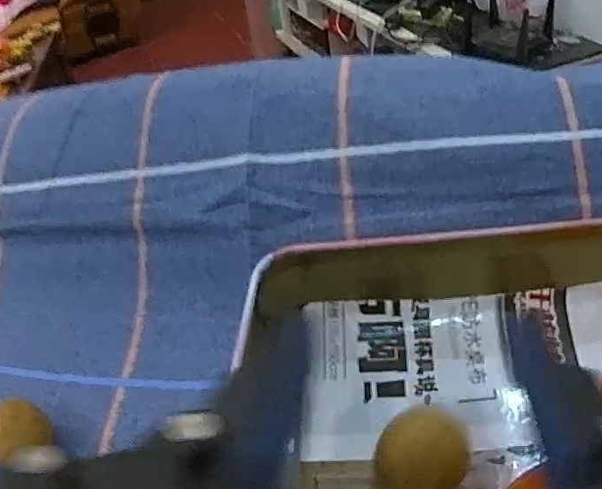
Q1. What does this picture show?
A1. A gripper reaches over a tray lined with printed paper, with a round yellow-brown object between its fingers, on a blue cloth with white and orange stripes.

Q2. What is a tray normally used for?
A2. A tray is normally used for holding or carrying things.

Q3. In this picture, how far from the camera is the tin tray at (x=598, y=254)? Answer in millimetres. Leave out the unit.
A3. 161

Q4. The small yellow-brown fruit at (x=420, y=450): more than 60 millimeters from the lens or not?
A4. yes

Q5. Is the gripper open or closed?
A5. The gripper is open.

